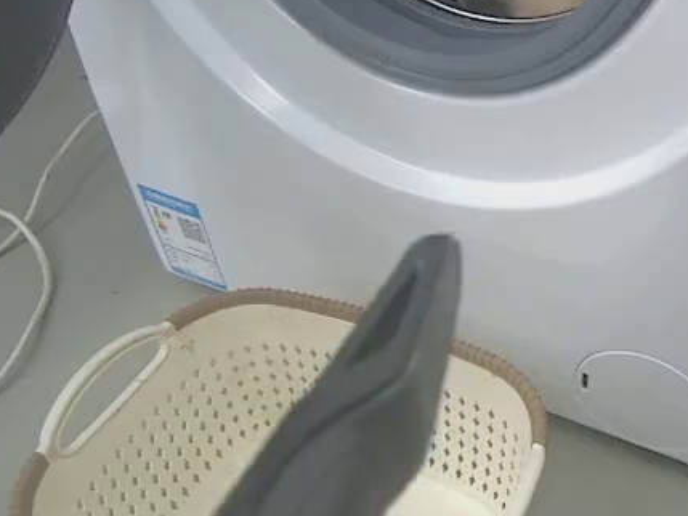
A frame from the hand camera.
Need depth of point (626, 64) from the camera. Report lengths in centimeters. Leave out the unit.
43.0

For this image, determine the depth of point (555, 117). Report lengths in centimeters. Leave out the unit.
48.3

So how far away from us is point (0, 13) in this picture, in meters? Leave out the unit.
0.558

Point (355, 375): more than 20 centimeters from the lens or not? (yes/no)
No

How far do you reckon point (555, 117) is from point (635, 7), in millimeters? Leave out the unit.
98

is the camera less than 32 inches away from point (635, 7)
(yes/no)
Yes

